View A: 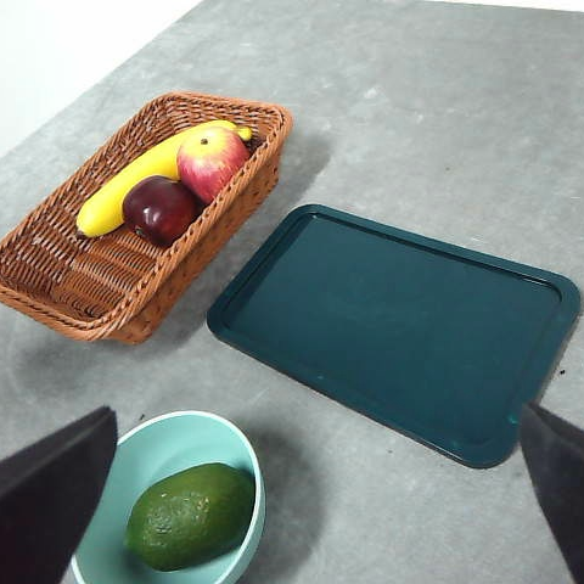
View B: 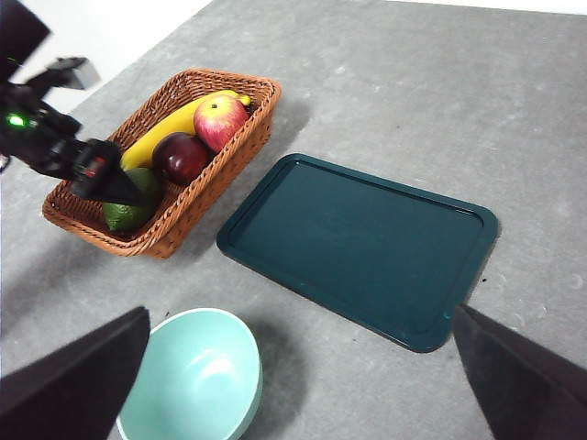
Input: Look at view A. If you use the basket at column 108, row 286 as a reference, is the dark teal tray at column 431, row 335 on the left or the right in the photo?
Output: Right
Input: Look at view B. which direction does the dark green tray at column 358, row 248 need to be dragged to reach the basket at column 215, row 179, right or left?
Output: Left
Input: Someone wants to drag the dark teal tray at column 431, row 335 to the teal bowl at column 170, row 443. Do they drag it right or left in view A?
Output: Left
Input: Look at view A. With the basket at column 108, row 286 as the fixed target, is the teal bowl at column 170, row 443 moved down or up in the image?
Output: Up
